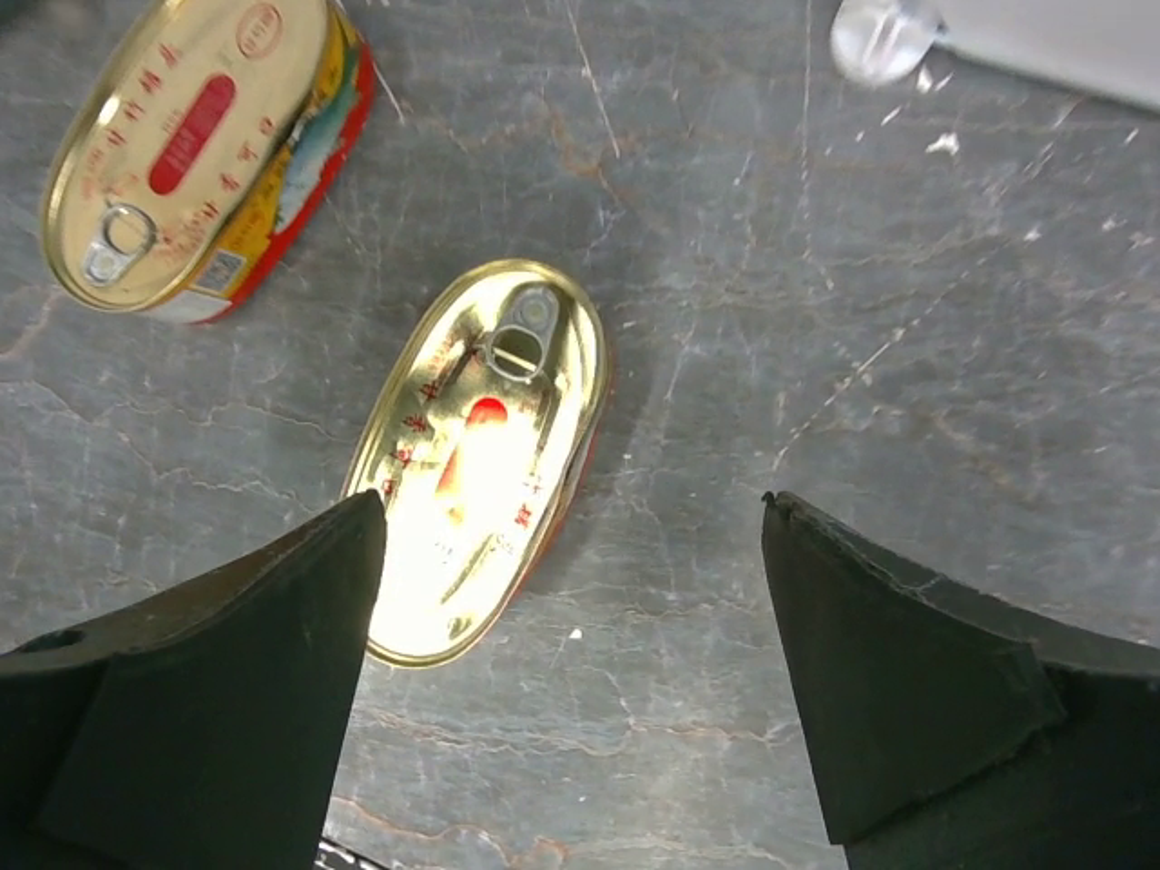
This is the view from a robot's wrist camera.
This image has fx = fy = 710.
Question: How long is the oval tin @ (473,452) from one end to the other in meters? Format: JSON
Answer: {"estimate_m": 0.145}

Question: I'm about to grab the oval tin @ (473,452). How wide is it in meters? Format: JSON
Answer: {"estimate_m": 0.075}

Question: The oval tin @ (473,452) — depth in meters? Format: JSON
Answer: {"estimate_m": 0.244}

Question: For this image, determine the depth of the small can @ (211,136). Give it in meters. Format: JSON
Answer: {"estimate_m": 0.255}

